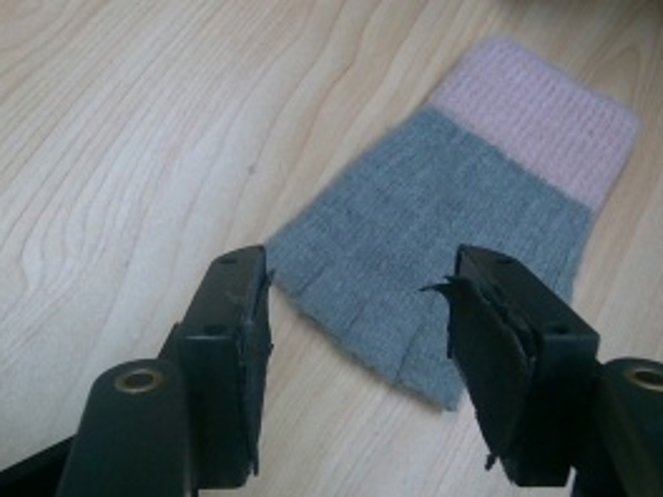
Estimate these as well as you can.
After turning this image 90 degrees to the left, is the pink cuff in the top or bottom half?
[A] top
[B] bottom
[A]
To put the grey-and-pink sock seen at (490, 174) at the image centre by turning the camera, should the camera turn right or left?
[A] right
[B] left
[A]
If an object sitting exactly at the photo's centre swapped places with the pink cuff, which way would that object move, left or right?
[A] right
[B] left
[A]
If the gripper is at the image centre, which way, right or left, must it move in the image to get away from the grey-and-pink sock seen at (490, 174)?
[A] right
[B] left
[B]
